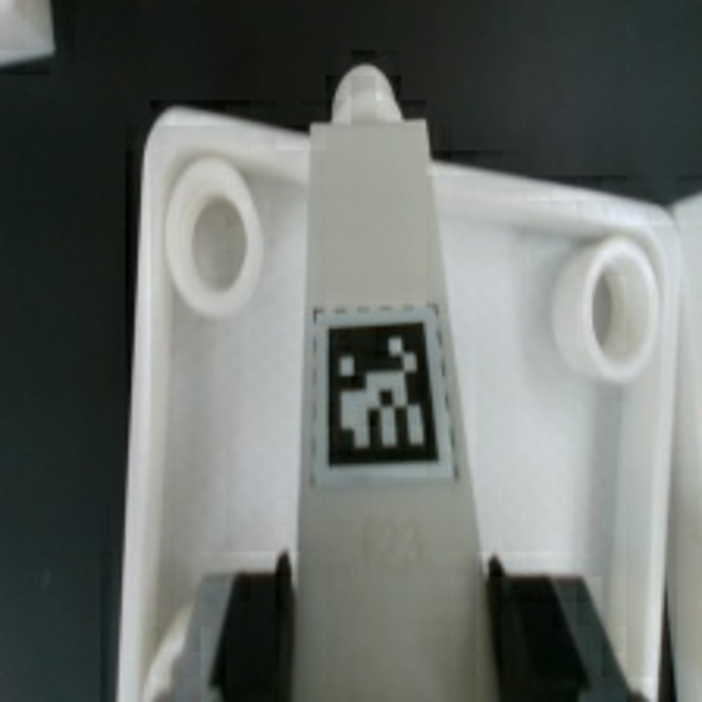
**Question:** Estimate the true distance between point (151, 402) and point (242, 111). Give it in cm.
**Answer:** 7.8

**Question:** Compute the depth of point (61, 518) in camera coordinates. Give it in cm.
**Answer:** 20.6

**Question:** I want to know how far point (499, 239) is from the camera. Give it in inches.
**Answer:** 8.8

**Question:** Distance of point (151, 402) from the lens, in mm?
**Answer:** 195

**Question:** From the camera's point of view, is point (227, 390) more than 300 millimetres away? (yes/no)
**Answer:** no

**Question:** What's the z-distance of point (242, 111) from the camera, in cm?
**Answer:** 21.2

